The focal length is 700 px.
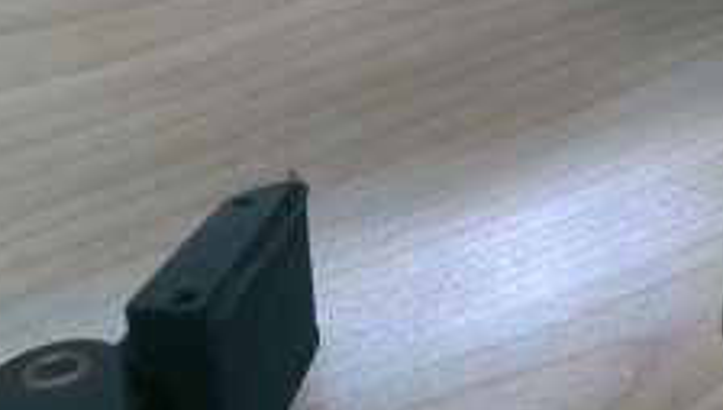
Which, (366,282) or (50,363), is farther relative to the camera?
(366,282)

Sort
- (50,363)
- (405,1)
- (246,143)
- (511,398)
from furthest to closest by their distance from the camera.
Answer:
(405,1) → (246,143) → (511,398) → (50,363)

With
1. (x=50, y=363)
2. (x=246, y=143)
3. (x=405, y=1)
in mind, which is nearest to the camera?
(x=50, y=363)

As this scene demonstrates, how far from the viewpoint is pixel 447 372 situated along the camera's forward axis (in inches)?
4.89

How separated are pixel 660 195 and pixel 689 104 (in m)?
0.029

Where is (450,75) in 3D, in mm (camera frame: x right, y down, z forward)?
(20, -29, 159)

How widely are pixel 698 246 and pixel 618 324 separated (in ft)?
0.092

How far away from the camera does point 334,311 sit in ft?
0.425

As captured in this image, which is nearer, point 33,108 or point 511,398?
point 511,398

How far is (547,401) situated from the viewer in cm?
12.2

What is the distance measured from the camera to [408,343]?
0.416ft

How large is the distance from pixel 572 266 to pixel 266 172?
0.209 feet

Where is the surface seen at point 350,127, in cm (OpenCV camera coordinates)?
(-0.2, -1.6, 15.0)

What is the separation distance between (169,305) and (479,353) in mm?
68

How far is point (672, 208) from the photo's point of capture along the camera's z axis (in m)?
0.145

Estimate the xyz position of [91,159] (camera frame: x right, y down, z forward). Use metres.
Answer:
(-0.050, -0.008, 0.143)

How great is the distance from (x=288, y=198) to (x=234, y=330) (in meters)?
0.029

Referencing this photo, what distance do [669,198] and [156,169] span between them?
106 mm

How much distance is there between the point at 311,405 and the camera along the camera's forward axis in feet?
0.396

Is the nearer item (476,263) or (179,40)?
(476,263)

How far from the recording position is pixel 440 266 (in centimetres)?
13.5

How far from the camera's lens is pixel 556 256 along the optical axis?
137 mm

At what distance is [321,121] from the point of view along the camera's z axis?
5.94 inches
